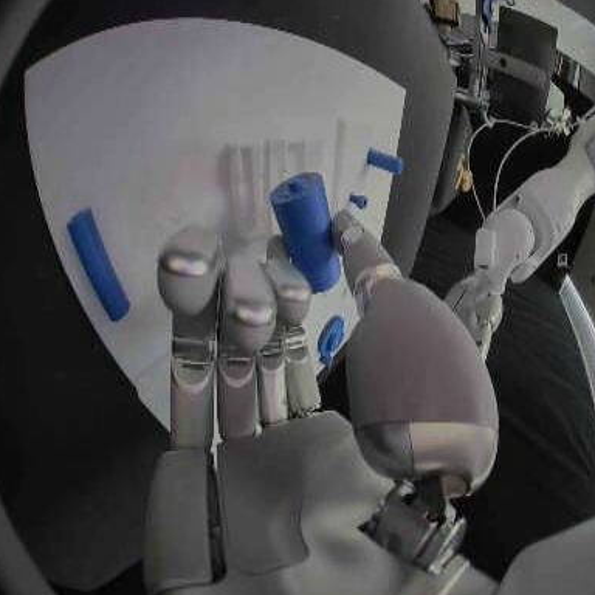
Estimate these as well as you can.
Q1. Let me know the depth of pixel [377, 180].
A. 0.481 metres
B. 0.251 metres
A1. B

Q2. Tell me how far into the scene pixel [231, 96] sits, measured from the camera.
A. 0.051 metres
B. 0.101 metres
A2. B

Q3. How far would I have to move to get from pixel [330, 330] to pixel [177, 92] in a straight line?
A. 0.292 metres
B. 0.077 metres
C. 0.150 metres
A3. A

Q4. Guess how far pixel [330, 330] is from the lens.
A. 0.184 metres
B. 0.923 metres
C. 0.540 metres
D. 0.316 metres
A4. D

